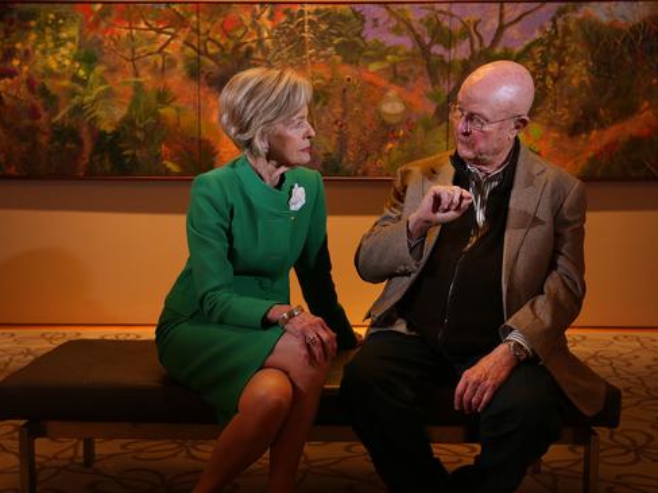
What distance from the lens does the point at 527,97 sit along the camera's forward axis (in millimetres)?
2081

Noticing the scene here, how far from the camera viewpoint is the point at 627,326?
5041mm

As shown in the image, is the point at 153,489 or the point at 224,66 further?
the point at 224,66

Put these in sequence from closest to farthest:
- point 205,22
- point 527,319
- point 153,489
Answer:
point 527,319
point 153,489
point 205,22

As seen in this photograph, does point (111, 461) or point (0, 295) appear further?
point (0, 295)

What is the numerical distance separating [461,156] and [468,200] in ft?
1.05

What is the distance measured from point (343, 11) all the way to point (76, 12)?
5.75 ft

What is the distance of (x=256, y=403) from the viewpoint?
1.87m

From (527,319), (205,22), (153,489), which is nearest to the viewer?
(527,319)

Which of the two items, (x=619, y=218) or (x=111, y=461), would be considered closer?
(x=111, y=461)

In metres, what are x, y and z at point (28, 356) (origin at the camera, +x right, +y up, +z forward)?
(-1.72, -0.63, 4.07)

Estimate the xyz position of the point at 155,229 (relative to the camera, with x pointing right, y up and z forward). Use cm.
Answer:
(-119, 12, 492)

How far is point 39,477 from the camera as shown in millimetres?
2460

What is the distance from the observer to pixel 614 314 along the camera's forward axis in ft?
16.5

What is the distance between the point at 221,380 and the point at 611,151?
146 inches

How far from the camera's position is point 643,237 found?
497cm

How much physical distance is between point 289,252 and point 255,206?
0.60 ft

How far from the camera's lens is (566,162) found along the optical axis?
4.82 meters

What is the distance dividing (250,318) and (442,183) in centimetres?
69

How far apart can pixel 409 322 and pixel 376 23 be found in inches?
120

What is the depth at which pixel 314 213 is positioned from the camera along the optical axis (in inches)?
92.4

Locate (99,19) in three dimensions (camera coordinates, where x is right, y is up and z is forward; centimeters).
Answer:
(-151, 149, 467)

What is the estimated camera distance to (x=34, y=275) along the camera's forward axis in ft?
16.2
